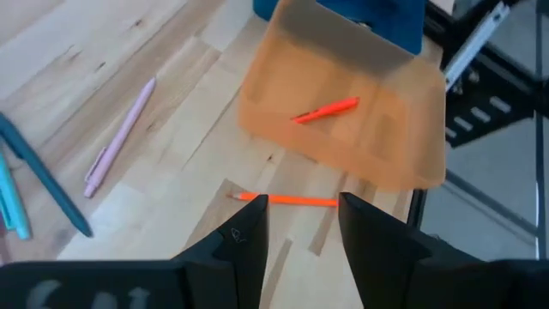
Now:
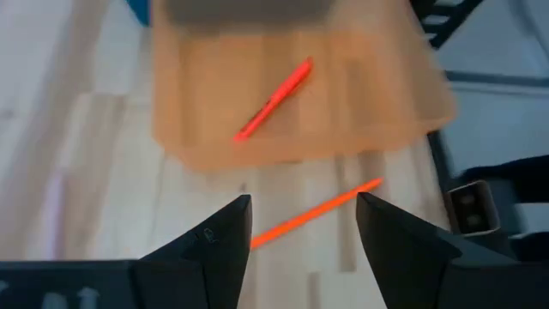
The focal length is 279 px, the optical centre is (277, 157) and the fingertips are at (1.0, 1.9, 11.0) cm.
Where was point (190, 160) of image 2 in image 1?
[246, 117]
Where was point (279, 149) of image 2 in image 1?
[310, 144]
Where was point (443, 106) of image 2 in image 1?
[435, 175]
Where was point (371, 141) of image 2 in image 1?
[374, 173]
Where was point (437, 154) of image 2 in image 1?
[413, 214]
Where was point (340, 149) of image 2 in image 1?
[349, 167]
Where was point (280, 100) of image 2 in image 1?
[324, 114]
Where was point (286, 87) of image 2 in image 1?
[333, 108]
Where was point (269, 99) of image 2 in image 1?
[317, 109]
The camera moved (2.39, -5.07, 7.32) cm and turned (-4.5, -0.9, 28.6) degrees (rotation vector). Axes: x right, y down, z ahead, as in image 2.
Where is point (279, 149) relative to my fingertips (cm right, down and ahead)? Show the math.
Same point in image 1: (310, 144)
Lens distortion: small
Corrected for the turn = (310, 144) rotated by (4.5, 0.9, -28.6) degrees = (299, 107)
Shift in y = 107 - 149 = -42 px
Pixels from centre = 107 - 157 = -50 px
Depth = (focal length * move down - pixels from centre * move ahead) / shift = (279 * (-5.07) - (-50) * 7.32) / (-42) = (-1414.53 - (-366)) / (-42) = -1048.53 / (-42) = 25.0 cm
Right of the camera = (x - centre x) * depth / focal length = (279 - 277) * 25.0 / 279 = 0.2 cm
Down from the camera = (y - centre y) * depth / focal length = (149 - 157) * 25.0 / 279 = -0.7 cm
Offset = (right, down, depth) - fingertips = (0.2, -0.7, 25.0) - (1.0, 1.9, 11.0) = (-0.8, -2.6, 14.0) cm
Would closing now pinch that exact spot? no
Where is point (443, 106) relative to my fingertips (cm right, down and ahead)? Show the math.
Same point in image 1: (435, 175)
Lens distortion: small
Corrected for the turn = (435, 175) rotated by (4.5, 0.9, -28.6) degrees = (426, 74)
Shift in y = 74 - 106 = -32 px
Pixels from centre = 74 - 157 = -83 px
Depth = (focal length * move down - pixels from centre * move ahead) / shift = (279 * (-5.07) - (-83) * 7.32) / (-32) = (-1414.53 - (-607.56)) / (-32) = -806.97 / (-32) = 25.2 cm
Right of the camera: about 15.3 cm
Down from the camera: about -4.6 cm
Offset = (right, down, depth) - fingertips = (15.3, -4.6, 25.2) - (1.0, 1.9, 11.0) = (14.3, -6.5, 14.2) cm
Would closing now pinch that exact spot? no
